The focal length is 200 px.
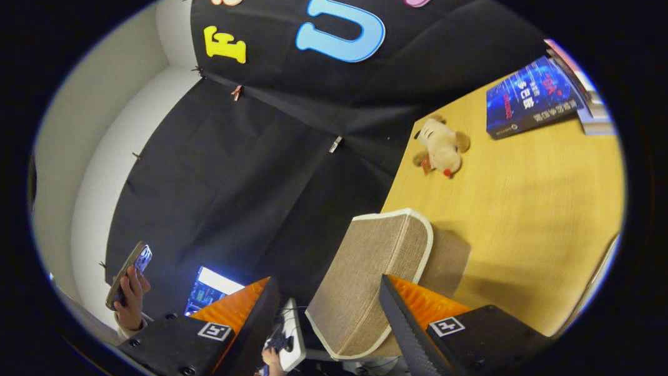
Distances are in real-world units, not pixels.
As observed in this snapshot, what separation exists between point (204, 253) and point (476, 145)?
125.5 cm

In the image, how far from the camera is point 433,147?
1.597 feet

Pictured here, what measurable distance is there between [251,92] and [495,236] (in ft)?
4.582

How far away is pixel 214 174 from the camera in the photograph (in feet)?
3.249

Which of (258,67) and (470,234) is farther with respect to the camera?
(258,67)

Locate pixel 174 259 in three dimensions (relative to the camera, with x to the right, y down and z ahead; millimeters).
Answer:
(-905, 449, 828)

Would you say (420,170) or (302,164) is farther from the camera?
(302,164)

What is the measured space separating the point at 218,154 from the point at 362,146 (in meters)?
0.814

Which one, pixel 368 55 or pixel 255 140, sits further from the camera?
pixel 255 140

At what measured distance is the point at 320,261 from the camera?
98.2 centimetres

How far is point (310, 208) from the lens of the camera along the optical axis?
103.0 cm

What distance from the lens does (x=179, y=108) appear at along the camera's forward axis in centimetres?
104.0

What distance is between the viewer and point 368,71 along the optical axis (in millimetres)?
677

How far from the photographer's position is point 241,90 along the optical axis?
1111 mm

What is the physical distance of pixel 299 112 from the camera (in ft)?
3.622

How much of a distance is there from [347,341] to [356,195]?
911mm

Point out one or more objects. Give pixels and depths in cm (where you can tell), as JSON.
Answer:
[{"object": "wooden table", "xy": [525, 215]}, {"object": "white wall", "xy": [94, 146]}, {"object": "storage box", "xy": [372, 278]}, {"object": "black cloth wall", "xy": [250, 171], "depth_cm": 102.6}, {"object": "phone", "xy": [128, 273]}, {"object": "lit screen", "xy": [209, 290], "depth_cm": 73.2}]

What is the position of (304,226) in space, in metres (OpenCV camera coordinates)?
(-0.148, 0.219, 1.006)
